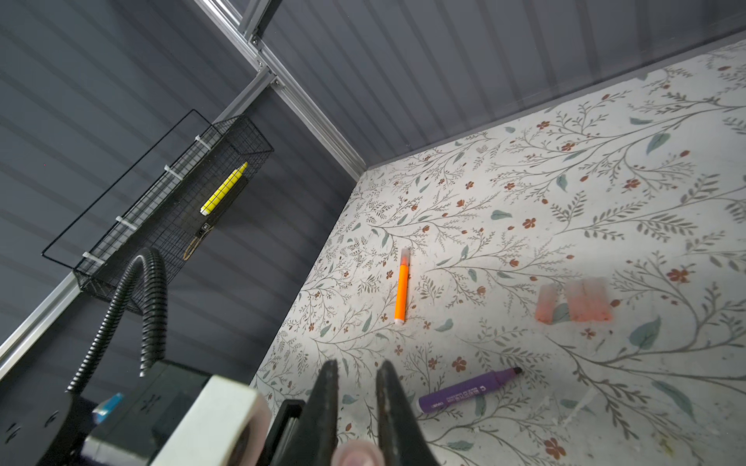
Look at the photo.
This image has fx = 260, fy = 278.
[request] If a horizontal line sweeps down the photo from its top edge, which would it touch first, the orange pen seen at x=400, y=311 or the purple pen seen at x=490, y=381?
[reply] The orange pen
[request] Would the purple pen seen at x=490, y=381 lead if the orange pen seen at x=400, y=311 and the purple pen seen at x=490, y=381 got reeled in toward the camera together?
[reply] Yes
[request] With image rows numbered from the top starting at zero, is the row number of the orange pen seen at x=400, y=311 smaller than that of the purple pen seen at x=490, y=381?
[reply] Yes
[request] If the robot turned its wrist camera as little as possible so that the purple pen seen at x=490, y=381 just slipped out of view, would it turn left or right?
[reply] Left
